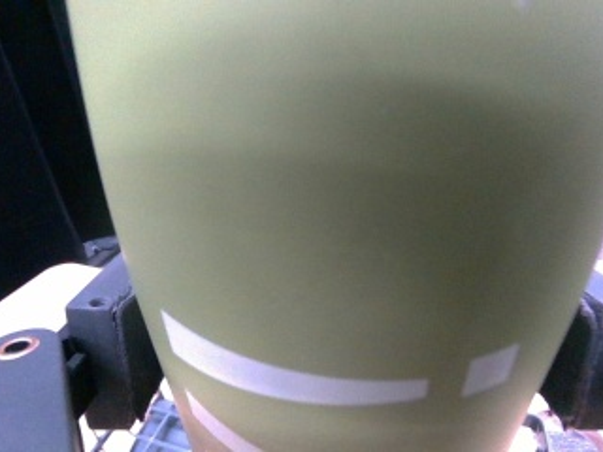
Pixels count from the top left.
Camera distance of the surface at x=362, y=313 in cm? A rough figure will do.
about 5cm

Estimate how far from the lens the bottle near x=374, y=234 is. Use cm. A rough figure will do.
about 4cm

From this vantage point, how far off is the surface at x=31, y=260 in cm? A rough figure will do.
about 126cm

